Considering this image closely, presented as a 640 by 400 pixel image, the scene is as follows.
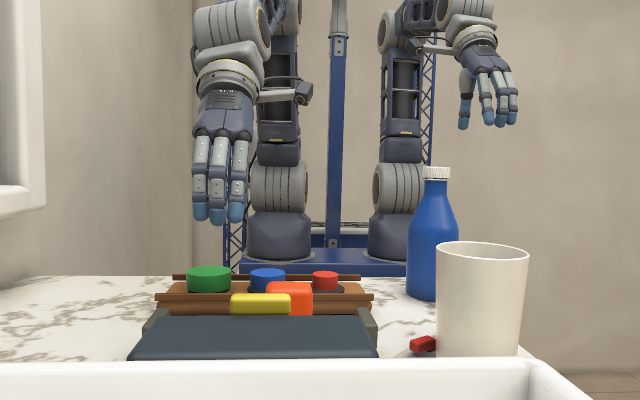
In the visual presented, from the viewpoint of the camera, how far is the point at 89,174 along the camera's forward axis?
3.245 ft

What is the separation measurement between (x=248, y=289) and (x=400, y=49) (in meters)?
0.672

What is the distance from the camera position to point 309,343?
0.316m

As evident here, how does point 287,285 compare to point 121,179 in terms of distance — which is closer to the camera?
point 287,285

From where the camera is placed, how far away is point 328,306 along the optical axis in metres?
0.588

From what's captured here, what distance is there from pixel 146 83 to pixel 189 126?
0.675 meters

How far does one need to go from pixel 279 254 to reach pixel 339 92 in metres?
0.429

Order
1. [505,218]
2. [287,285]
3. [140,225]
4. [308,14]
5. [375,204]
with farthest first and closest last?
[505,218] > [308,14] > [140,225] > [375,204] > [287,285]

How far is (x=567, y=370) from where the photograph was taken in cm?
241.2

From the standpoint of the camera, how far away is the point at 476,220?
2287mm

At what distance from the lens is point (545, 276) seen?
2.349m

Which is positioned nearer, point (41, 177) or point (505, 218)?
point (41, 177)

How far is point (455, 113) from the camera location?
222.5 cm

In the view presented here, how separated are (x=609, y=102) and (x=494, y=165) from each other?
67.2 cm

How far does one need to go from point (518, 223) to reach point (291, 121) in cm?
179.7

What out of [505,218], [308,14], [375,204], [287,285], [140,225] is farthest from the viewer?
[505,218]

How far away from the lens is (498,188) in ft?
7.484

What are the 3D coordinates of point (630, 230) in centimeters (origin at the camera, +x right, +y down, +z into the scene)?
(162.4, 16.0, 236.7)

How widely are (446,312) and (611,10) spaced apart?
246.4 cm

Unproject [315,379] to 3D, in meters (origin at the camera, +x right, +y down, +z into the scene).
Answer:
(-0.003, 0.104, 0.261)

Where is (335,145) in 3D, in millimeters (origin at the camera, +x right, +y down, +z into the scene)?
(38, -134, 1109)

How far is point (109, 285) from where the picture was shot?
711 mm

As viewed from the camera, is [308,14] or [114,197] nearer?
[114,197]
